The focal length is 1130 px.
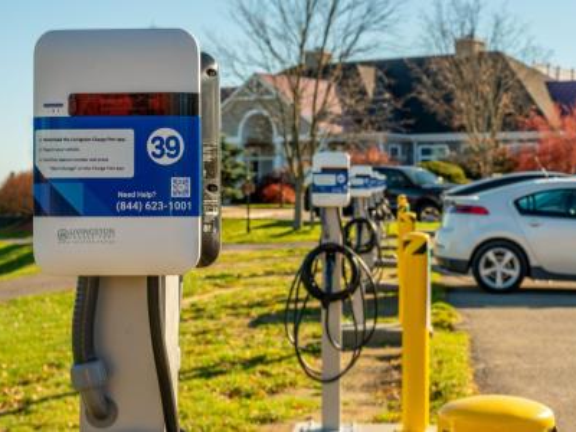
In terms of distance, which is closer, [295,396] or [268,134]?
[295,396]

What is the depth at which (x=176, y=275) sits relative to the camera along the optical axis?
3.02 metres

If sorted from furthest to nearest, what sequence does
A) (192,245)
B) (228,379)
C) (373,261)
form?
(373,261) → (228,379) → (192,245)

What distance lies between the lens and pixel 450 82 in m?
41.0

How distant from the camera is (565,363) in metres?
8.75

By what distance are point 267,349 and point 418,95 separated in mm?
39463

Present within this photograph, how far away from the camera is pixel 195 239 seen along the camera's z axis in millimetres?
2799

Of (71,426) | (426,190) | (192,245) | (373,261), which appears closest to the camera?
(192,245)

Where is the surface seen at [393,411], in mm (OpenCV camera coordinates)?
(680, 1254, 7212)

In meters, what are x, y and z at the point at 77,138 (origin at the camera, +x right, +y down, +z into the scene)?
(-0.52, -0.19, 2.80)

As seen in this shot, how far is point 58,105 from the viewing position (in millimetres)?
2823

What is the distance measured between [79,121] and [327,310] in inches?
156

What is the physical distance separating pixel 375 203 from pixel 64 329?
255 inches

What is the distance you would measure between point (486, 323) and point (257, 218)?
2324cm

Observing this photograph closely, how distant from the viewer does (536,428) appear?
2357 mm

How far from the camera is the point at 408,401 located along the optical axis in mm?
5753

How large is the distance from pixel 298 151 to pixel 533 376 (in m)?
22.7

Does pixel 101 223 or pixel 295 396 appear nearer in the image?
pixel 101 223

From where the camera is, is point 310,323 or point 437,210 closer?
point 310,323

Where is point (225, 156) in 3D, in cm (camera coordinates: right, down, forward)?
(-233, -223, 4214)

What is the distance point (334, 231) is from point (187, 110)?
4.49m

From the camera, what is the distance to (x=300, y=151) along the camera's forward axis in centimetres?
3098

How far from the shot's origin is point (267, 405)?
7.36 m
